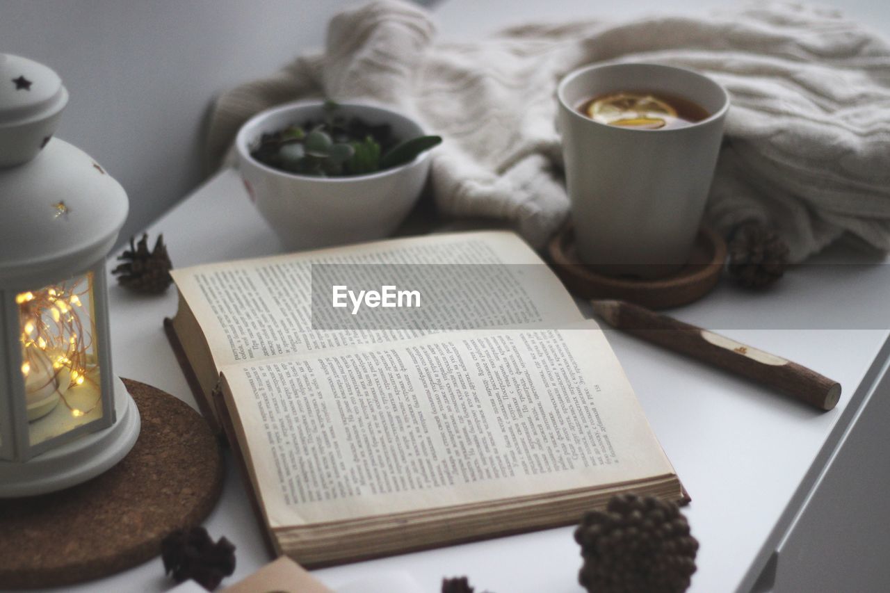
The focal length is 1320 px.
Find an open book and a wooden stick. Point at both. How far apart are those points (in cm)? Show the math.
Open book: pixel (414, 402), depth ≈ 59.8 cm
Wooden stick: pixel (722, 352), depth ≈ 65.5 cm
Difference across the image ≈ 15.3 cm
Depth difference = 65.5 − 59.8 = 5.7 cm
Distance = √(difference across the image² + depth difference²) = √(15.3² + 5.7²) = 16.3 cm
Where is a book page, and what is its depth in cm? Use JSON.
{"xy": [439, 421], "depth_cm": 59.2}
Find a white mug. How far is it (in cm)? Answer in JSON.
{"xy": [637, 170], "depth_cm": 67.3}
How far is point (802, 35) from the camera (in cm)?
79.5
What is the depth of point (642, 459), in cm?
58.7
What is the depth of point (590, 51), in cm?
85.6
